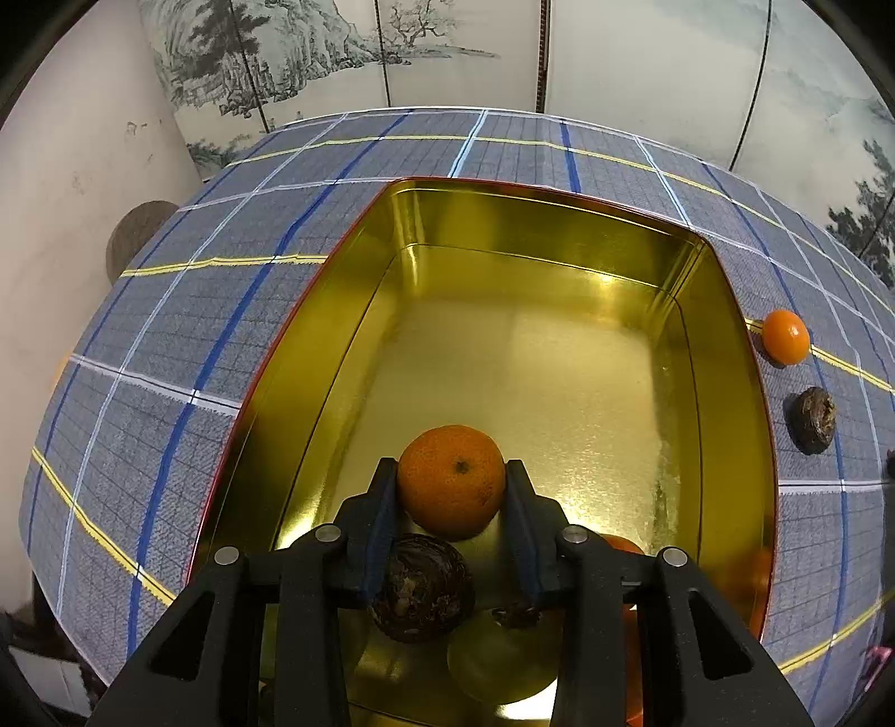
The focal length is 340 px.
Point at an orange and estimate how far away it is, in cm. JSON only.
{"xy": [452, 478], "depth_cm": 10.2}
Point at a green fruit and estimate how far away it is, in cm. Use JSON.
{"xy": [502, 655], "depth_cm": 7.2}
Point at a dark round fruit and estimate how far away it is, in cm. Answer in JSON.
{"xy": [427, 594], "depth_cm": 8.7}
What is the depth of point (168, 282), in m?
0.212
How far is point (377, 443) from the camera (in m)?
0.138
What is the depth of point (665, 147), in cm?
31.9
